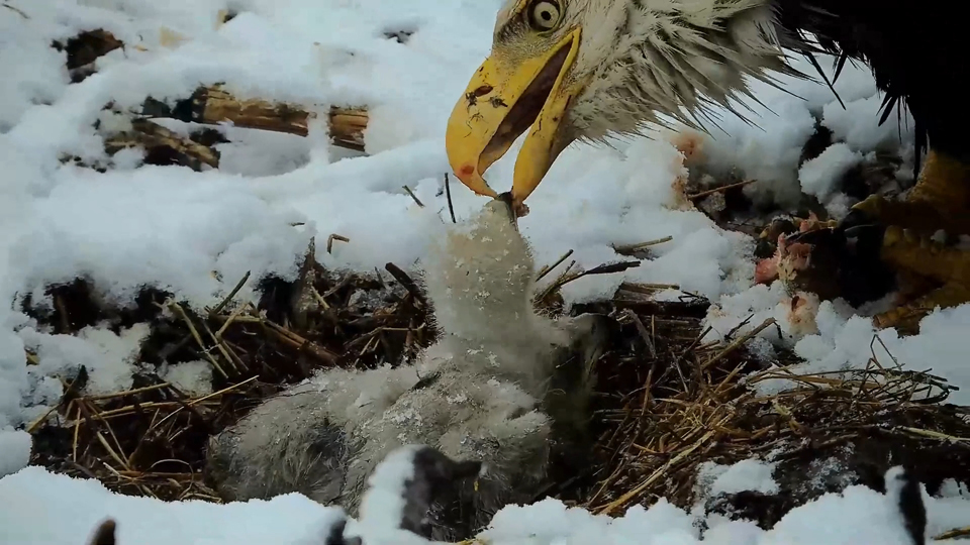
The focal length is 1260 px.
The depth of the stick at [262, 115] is 633 millimeters.
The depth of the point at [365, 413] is 497 millimeters.
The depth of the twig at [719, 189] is 654 millimeters.
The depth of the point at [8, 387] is 481 millimeters.
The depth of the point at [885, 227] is 586 millimeters.
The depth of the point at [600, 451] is 502 millimeters.
